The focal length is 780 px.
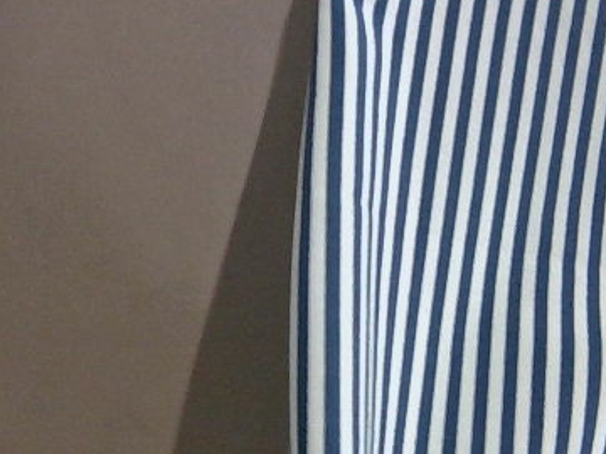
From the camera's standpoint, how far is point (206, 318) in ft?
0.60

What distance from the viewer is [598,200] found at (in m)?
0.21

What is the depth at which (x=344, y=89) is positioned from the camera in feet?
0.58

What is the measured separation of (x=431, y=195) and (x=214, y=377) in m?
0.07

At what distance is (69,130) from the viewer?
7.09 inches

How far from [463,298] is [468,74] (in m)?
0.06

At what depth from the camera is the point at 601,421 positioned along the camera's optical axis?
0.653 feet

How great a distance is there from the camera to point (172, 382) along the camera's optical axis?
18.1cm

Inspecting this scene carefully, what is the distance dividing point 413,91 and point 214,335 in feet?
0.25

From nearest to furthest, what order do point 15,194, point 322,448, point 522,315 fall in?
point 322,448, point 15,194, point 522,315

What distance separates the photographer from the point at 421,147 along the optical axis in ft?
0.64

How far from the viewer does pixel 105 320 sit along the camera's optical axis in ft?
0.59

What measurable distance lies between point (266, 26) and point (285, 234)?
0.05 meters

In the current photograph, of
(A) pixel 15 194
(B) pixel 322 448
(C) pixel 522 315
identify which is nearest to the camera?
(B) pixel 322 448

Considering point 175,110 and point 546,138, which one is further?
point 546,138

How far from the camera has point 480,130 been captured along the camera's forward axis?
199 millimetres

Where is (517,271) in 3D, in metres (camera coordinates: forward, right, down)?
(0.201, 0.055, 0.011)

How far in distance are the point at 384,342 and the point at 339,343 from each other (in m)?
0.04

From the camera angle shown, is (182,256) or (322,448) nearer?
(322,448)

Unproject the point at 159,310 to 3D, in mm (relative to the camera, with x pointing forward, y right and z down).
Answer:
(182, -34, 19)

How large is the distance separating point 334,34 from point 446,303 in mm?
70

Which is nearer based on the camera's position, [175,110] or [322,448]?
[322,448]

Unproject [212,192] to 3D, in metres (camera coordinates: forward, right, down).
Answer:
(0.184, -0.021, -0.008)
